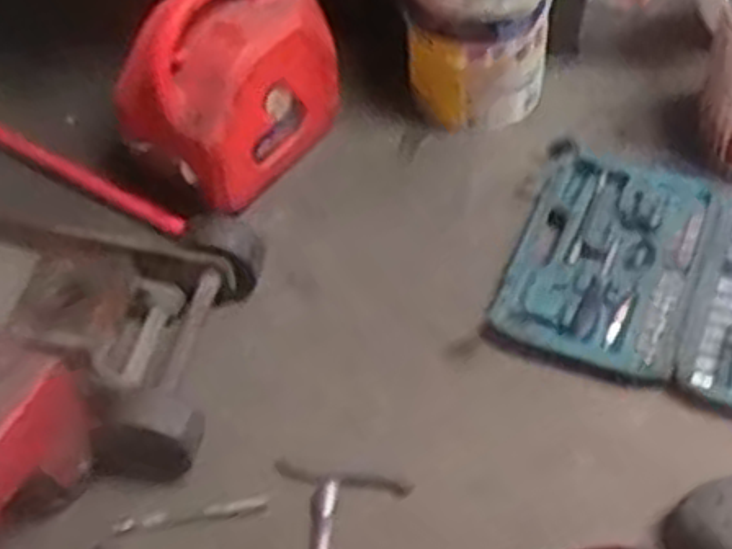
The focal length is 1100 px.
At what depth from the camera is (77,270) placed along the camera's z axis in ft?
3.610

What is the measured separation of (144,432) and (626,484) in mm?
447

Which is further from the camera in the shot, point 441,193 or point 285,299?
point 441,193

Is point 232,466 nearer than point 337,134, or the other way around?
point 232,466

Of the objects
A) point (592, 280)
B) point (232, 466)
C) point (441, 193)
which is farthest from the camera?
point (441, 193)

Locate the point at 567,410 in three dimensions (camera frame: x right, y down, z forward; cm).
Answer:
(19.9, 13.5, 107.4)

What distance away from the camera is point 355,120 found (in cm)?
133.1

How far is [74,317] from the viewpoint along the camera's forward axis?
42.15 inches

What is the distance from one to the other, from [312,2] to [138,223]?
305mm

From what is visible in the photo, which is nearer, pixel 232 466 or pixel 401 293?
pixel 232 466

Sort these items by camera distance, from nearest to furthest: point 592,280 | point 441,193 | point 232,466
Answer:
point 232,466 → point 592,280 → point 441,193

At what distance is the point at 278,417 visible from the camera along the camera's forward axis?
1.049 metres

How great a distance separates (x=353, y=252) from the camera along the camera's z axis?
1202 mm

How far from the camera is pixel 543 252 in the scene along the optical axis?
118.6cm

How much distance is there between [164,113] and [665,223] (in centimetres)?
55.1

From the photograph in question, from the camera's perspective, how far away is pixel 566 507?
1015 millimetres

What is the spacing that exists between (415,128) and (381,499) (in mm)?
520

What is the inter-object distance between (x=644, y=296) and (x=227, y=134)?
480 millimetres

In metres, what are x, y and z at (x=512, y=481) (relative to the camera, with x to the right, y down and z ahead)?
(0.139, 0.197, 1.034)

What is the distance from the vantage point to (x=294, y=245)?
118.5 centimetres

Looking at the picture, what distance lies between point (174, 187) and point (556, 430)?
0.479m

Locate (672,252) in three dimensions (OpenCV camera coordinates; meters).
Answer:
(0.333, -0.025, 1.181)

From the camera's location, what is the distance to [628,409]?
1.070m
